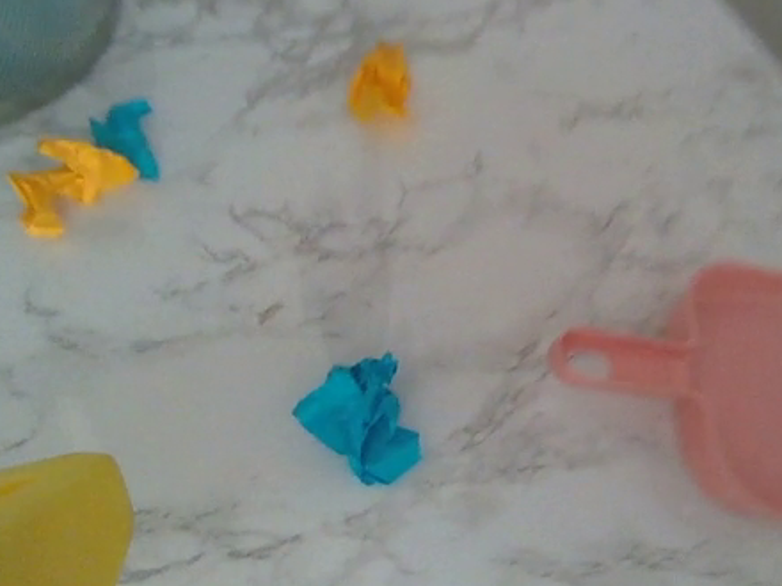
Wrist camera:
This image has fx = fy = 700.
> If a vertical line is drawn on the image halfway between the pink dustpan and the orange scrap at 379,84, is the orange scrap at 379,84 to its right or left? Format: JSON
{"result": "left"}
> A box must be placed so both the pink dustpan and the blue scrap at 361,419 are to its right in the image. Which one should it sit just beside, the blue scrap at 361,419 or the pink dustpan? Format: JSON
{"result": "the blue scrap"}
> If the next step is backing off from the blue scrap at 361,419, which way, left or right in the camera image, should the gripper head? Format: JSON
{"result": "right"}
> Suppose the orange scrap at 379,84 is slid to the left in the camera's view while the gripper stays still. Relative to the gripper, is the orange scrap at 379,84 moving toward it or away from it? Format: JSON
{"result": "away from it"}
